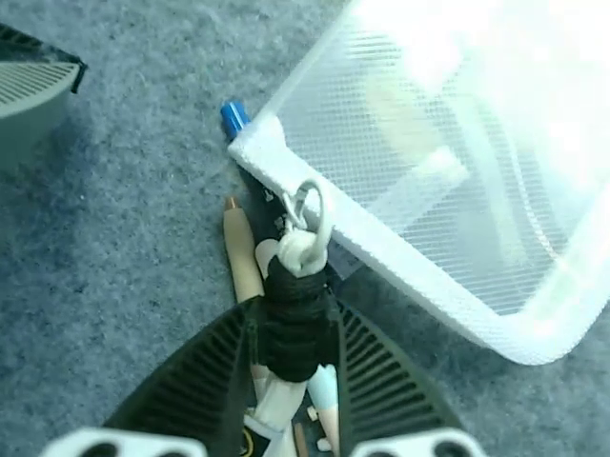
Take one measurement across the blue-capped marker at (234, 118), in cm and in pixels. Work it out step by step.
Actual span ≈ 1.0 cm
Edge pixels: (223, 124), (246, 113)
Apparent span = √((246 − 223)² + (124 − 113)²) = 25 px
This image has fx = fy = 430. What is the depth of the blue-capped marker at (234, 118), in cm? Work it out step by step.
Distance from the camera = focal length × actual span / apparent span = 430 × 1.0 / 25 = 17.2 cm
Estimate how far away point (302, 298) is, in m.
0.111
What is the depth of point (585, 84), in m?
0.175
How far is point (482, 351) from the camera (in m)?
0.164
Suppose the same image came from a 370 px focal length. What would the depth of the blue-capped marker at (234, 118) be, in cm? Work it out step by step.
Distance from the camera = focal length × actual span / apparent span = 370 × 1.0 / 25 = 14.8 cm
